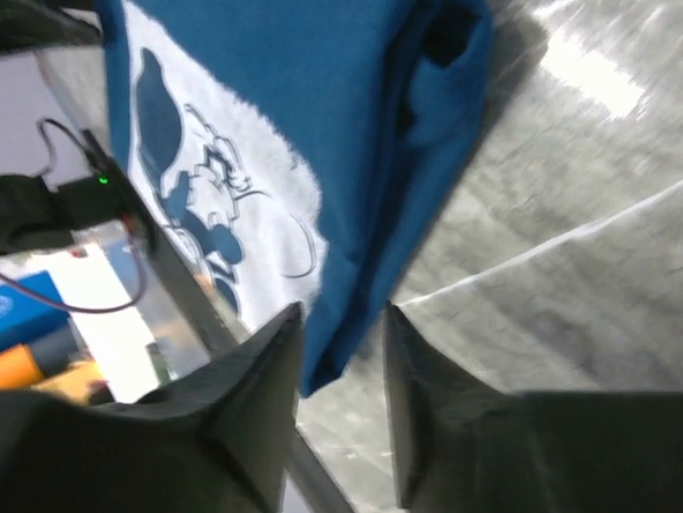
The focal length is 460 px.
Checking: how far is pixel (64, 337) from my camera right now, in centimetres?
265.1 cm.
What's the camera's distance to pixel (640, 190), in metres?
0.100 m.
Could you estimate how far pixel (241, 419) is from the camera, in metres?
0.083 m.
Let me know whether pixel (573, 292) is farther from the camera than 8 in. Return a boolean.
False
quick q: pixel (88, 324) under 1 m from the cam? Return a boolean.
False
